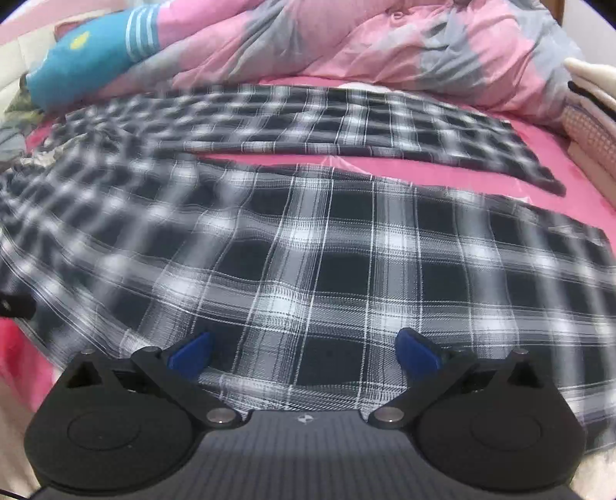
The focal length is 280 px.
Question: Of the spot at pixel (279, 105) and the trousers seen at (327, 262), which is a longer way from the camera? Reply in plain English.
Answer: The spot at pixel (279, 105) is further away.

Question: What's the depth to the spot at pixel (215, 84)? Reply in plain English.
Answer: I'd say 17.9 in.

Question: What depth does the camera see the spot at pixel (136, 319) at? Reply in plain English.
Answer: Estimated at 6.0 in.

